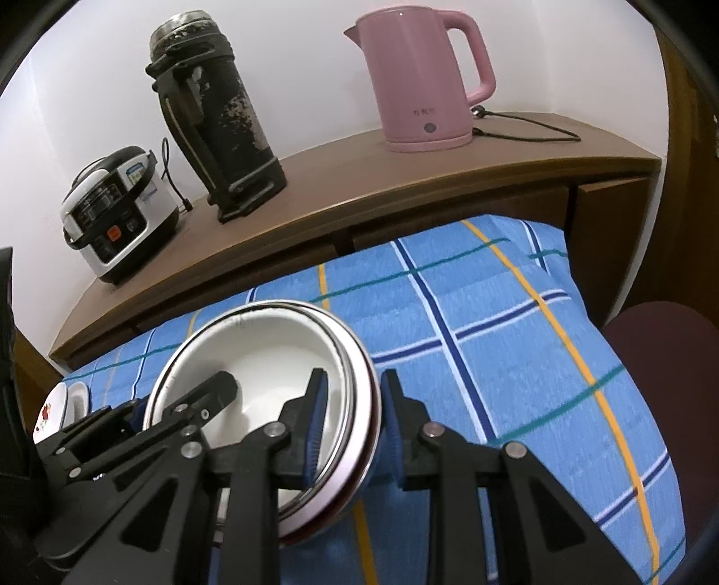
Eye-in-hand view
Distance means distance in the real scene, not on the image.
Prompt: Quick check: how far is point (x=154, y=191) from point (x=266, y=196)?
Response: 21.7cm

Prompt: Give the depth of point (x=266, y=196) relative to the camera.
Response: 34.5cm

Prompt: Can you measure point (x=502, y=115) to point (x=400, y=399)?
Response: 65.9cm

Prompt: Give the depth of point (x=502, y=115) relative to the camera.
Response: 43.7cm

Prompt: From this vantage point, how far off is point (x=400, y=399)?
Response: 9.4cm

Prompt: Could you figure out which of point (x=154, y=191) and point (x=501, y=251) is farther away?
Response: point (x=154, y=191)

Prompt: Could you estimate how far point (x=266, y=164) is from the camera?
Response: 32.9cm

